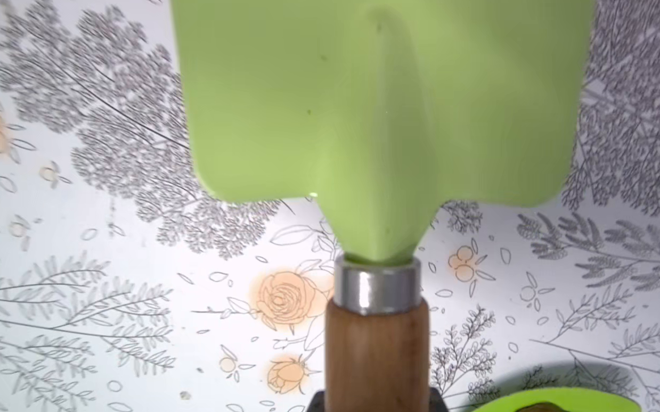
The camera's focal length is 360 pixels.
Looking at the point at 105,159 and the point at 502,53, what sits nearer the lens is the point at 502,53.
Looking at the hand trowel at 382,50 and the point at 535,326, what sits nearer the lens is the hand trowel at 382,50.
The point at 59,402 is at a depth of nineteen centimetres.
